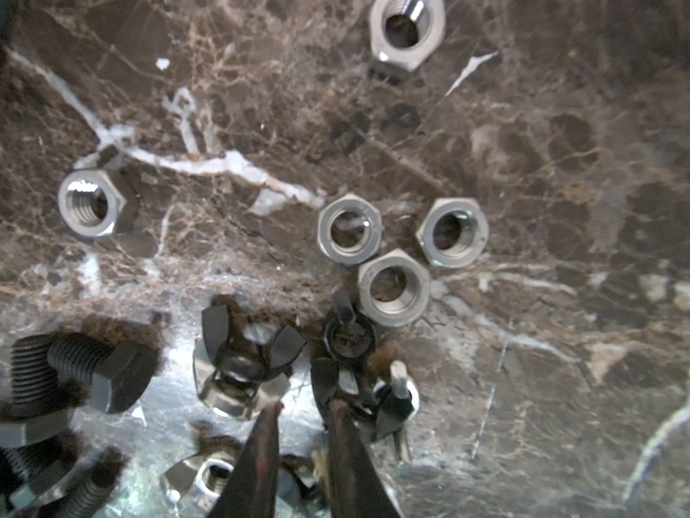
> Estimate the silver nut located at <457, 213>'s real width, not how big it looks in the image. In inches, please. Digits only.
0.9
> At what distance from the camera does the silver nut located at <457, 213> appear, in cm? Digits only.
9.6
